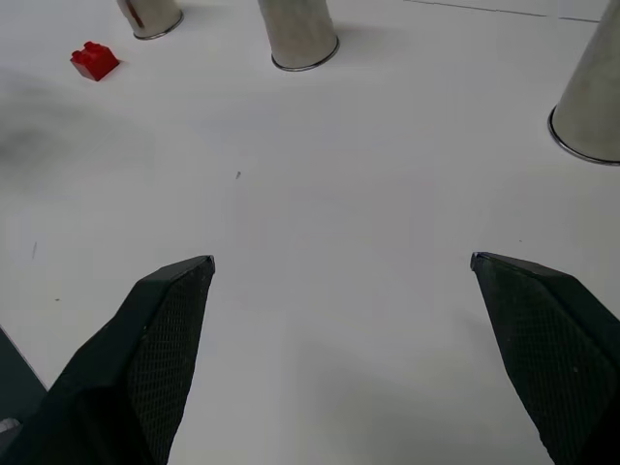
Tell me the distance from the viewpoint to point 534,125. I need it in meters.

It's roughly 0.23 m from the lens.

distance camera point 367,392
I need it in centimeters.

The depth is 14 cm.

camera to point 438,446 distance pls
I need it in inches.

4 in or so.

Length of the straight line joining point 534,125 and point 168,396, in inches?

approx 10 in

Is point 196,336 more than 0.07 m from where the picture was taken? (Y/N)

Y

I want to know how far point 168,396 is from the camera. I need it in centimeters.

That's 7 cm.

